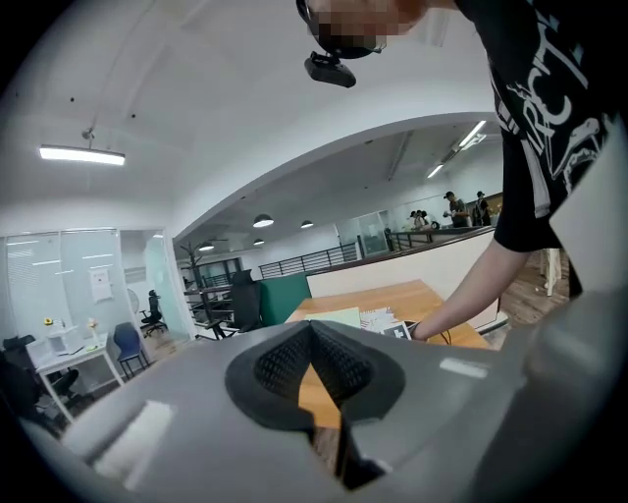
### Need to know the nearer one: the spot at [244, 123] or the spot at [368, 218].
the spot at [244, 123]

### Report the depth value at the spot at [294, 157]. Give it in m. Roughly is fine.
1.4 m

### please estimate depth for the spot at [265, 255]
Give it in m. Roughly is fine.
7.1 m

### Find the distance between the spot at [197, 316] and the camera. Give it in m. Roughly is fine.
3.1 m

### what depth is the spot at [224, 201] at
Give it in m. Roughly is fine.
1.8 m

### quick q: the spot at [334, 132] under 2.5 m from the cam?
yep

